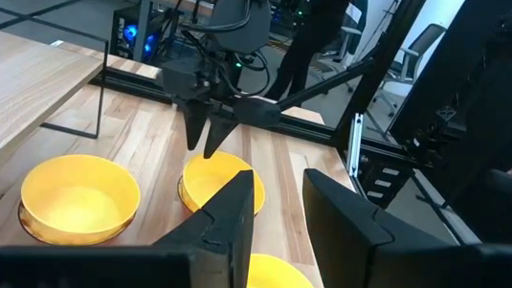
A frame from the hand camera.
The distance from the camera to the yellow mini bowl at <277, 281> is 35 cm.
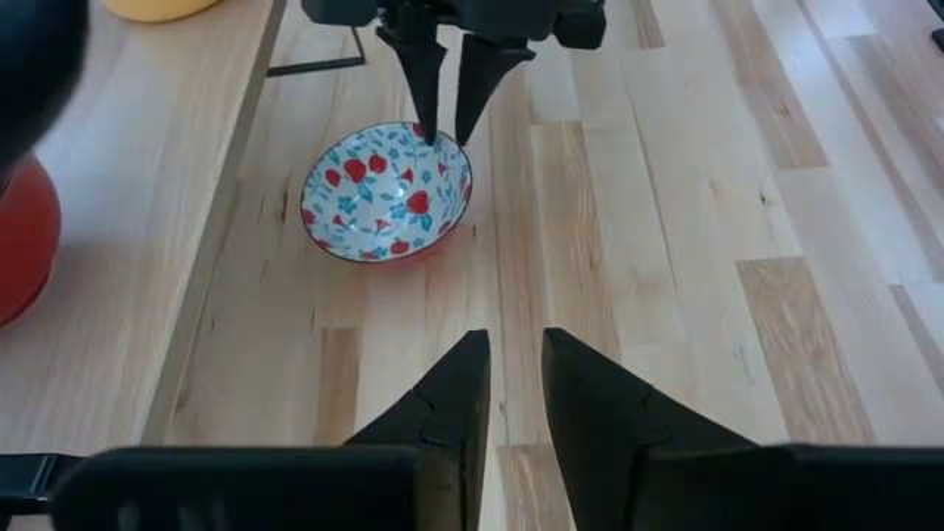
The distance from the camera to the floral mini bowl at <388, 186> is 38 cm.
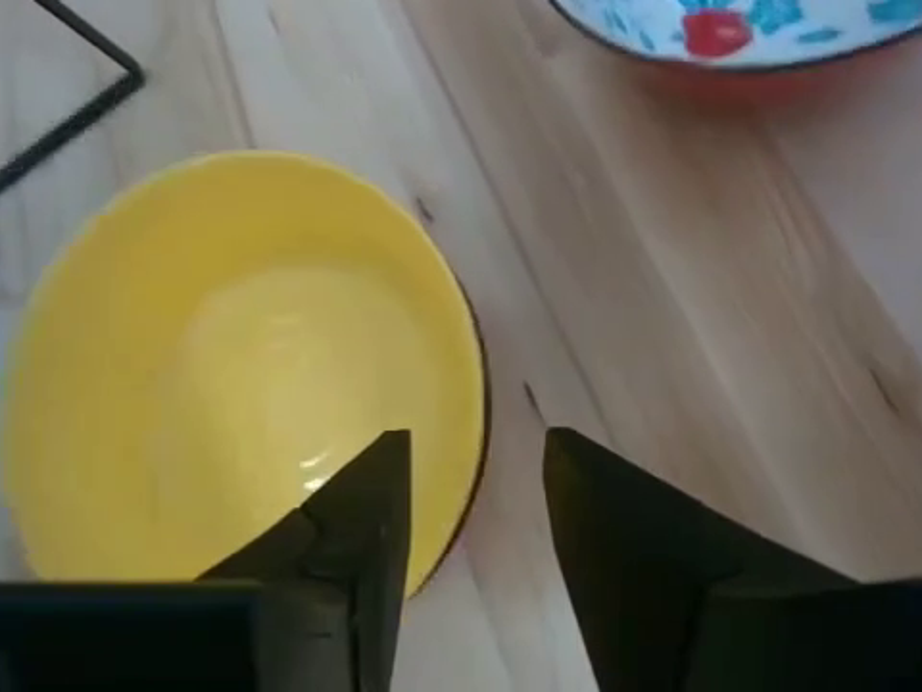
The distance from the camera to the floral mini bowl at <715, 35> is 18 cm.
